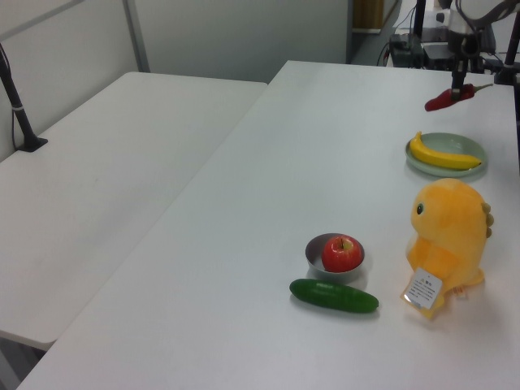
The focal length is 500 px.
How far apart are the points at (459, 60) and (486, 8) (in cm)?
21.5
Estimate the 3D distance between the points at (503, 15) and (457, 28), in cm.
14.6
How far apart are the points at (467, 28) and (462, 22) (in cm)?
1.8
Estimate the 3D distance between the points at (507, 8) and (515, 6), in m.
0.06
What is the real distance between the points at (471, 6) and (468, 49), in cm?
18.6
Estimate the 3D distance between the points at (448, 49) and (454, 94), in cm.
11.9
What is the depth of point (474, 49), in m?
1.21
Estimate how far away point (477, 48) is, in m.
1.21
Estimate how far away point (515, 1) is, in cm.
97.9
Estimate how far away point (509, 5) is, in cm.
99.1
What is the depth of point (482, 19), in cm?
103.7
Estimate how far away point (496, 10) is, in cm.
101.2
